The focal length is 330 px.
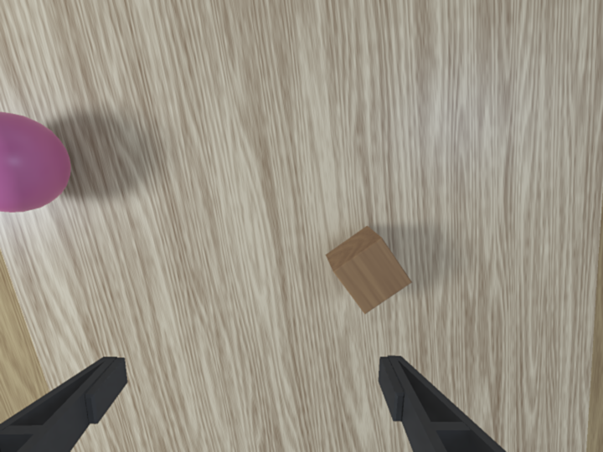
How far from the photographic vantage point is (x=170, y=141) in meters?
0.263

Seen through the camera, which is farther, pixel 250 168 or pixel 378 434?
pixel 378 434

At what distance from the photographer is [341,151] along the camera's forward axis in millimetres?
273

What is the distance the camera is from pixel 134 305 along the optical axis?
289mm

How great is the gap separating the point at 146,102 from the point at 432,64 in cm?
22.4

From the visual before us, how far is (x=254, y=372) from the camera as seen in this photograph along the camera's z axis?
310 mm

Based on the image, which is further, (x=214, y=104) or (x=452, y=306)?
(x=452, y=306)

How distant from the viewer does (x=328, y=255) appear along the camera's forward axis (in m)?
0.283

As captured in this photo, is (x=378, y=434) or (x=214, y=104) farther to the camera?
(x=378, y=434)

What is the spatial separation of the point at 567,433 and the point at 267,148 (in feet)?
1.379

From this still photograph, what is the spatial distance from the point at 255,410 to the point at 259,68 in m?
0.304

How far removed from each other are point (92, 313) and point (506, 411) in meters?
0.406

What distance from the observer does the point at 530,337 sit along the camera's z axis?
32.1 centimetres

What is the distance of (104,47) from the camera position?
246 millimetres

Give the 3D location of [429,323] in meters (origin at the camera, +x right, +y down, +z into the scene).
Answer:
(0.119, 0.091, 0.311)

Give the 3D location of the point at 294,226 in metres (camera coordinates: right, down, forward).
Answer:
(-0.006, 0.000, 0.283)

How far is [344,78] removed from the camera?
0.261 m
